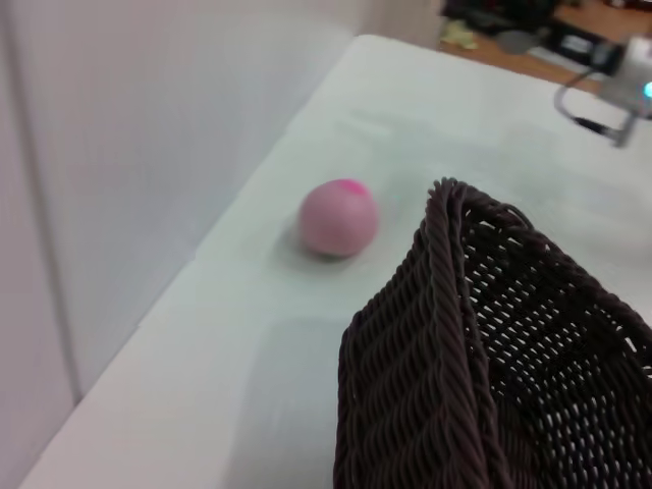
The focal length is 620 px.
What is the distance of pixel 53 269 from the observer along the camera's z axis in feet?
1.04

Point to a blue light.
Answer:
(649, 90)

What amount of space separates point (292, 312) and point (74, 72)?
0.806 feet

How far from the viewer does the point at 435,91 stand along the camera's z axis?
735 mm

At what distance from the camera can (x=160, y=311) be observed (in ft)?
1.47

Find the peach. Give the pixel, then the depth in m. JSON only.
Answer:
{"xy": [337, 218], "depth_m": 0.478}

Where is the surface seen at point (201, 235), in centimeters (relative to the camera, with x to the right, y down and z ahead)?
(-9.5, -0.9, 50.2)

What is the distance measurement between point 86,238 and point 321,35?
14.77 inches

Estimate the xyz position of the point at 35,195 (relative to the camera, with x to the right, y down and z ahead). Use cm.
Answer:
(-12.7, -2.3, 27.9)

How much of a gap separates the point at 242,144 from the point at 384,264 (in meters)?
0.16

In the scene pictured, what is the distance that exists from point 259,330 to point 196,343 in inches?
1.81

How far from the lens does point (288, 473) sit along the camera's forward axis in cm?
37.4

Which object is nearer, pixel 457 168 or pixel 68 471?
pixel 68 471

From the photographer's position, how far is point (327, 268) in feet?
1.66

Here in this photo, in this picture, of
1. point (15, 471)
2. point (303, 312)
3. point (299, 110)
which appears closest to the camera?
point (15, 471)

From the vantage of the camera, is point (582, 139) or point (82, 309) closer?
point (82, 309)

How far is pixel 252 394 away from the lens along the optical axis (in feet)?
1.34

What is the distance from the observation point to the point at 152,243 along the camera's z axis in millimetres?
421

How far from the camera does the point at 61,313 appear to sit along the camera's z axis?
13.36 inches
